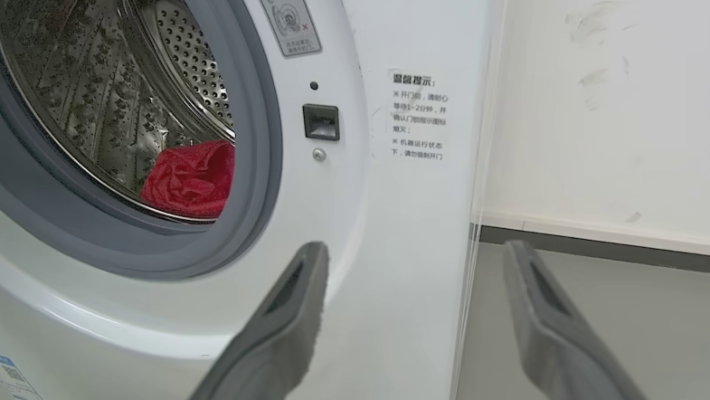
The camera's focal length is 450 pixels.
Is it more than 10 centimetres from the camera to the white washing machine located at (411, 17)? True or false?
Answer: True
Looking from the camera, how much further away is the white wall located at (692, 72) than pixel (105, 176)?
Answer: 14.7 centimetres
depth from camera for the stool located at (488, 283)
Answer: Not in the image
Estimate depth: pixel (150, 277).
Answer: 42.2 centimetres
